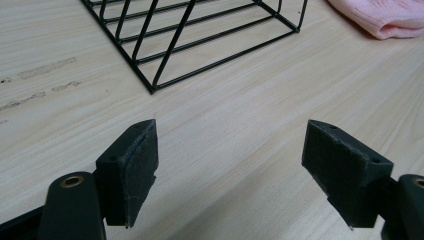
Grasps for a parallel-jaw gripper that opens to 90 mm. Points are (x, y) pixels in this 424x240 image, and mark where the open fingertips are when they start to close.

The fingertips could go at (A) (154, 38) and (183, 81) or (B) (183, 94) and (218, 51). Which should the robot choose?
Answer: A

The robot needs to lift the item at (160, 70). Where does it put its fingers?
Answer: [[159, 47], [177, 70]]

